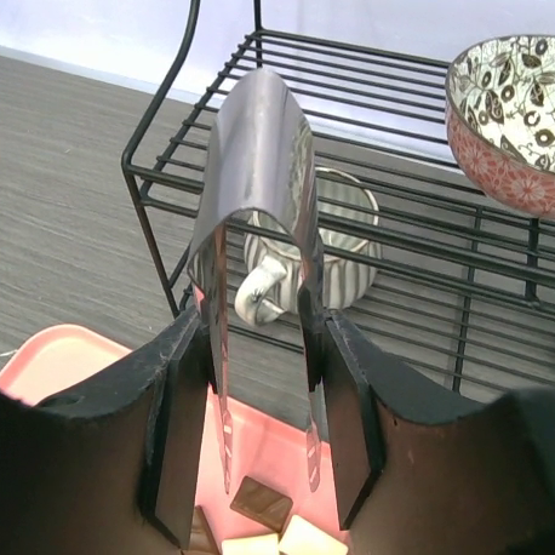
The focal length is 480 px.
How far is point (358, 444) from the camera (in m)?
0.081
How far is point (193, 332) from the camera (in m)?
0.111
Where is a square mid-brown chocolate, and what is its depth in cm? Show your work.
Pixel: (261, 503)
Opposite edges: (237, 491), (287, 517)
Size in the image = √((287 - 237)² + (517 - 491)²) = 56 px
Real size ≈ 3.4 cm
Depth = focal length × real size / size in the image = 480 × 3.4 / 56 = 29.1 cm
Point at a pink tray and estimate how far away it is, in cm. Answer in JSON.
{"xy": [61, 355], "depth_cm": 35.6}
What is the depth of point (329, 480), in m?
0.304
